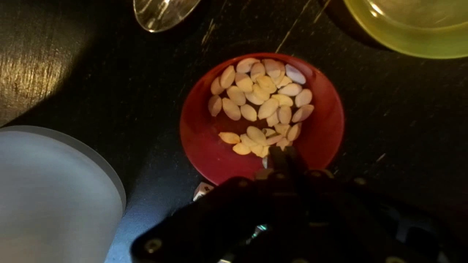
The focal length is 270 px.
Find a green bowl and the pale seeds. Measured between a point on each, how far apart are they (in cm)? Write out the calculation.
Green bowl: at (410, 40), depth ≈ 19.6 cm
Pale seeds: at (268, 108), depth ≈ 21.9 cm
Gap in the image plane ≈ 11.1 cm
Depth gap = 21.9 − 19.6 = 2.3 cm
Straight-line distance = √(gap in the image plane² + depth gap²) = √(11.1² + 2.3²) = 11.3 cm
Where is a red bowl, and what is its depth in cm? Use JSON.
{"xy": [214, 157], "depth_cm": 23.3}
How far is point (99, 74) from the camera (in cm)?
22.3
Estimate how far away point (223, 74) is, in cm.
20.9
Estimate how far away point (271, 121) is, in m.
0.225
